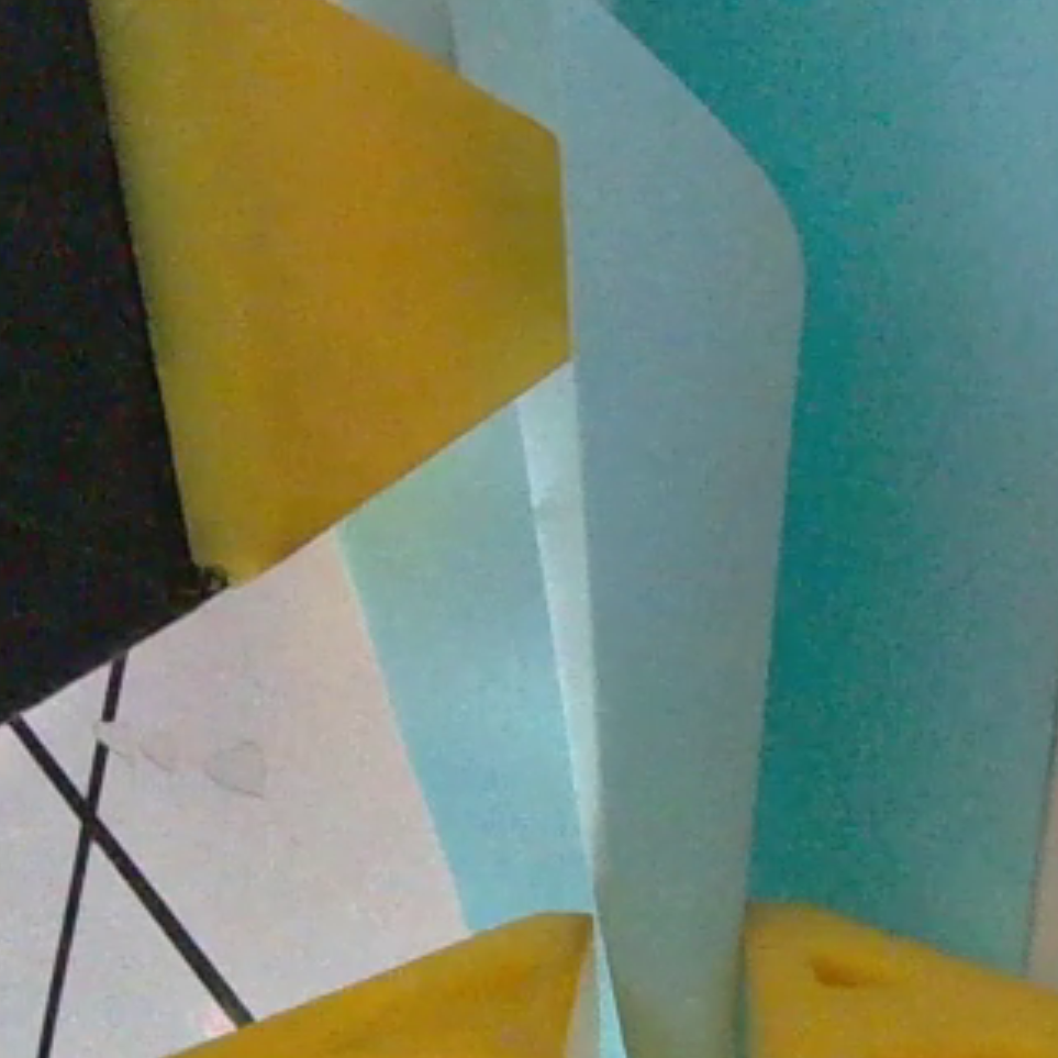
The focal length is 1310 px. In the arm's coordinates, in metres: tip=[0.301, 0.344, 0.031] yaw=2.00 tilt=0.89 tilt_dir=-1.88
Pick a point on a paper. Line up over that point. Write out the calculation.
Paper: at (967, 182)
Where the gripper would land: (660, 975)
Offset right in the image ≈ 0.018 m
Offset up in the image ≈ 0.057 m
Image right, in the arm's axes = (cos(yaw), sin(yaw)) = (cos(2.00), sin(2.00)) = (-0.416, 0.909)
Image up, in the arm's axes = (-sin(yaw), cos(yaw)) = (-0.909, -0.416)
Move = offset right * image right + offset up * image up = 0.018 * (-0.416, 0.909) + 0.057 * (-0.909, -0.416) = (-0.059, -0.007) m
Target = tip + move = (0.301, 0.344) + (-0.059, -0.007) = (0.242, 0.337) m
Length of the move = sqrt((-0.059)^2 + (-0.007)^2) = 0.059 m
Lined up before moving (within 0.02 m)? 0.059 >= 0.02, so no
